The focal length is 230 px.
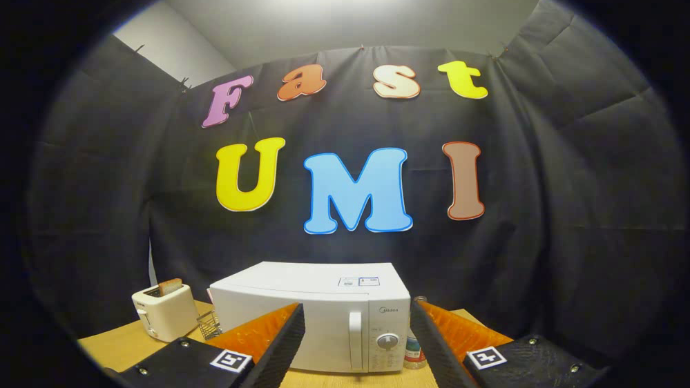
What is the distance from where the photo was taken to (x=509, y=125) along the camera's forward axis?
691 mm

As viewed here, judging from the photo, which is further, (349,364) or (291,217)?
(291,217)

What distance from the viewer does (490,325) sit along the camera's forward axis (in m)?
0.553

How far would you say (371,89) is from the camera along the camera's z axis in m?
0.821

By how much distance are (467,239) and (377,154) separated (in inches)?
17.32

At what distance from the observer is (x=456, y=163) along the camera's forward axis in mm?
696

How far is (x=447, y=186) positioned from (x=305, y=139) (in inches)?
20.98

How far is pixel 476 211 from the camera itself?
65.3cm

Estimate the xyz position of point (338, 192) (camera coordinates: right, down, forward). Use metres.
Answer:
(-0.021, -0.007, 0.741)

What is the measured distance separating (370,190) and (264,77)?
86.1 cm

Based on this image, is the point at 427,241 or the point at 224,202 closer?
the point at 427,241

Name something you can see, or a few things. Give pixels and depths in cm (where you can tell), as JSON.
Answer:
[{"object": "small wire rack", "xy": [209, 324]}, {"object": "jar", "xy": [416, 353], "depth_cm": 32.4}]

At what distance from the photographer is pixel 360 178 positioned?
73.9 cm

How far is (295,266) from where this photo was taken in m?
0.602

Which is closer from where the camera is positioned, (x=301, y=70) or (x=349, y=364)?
(x=349, y=364)

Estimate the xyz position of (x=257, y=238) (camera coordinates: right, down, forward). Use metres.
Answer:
(-0.315, 0.176, 0.756)

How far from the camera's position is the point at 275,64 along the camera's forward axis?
3.173ft

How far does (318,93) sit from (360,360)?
1.012 meters
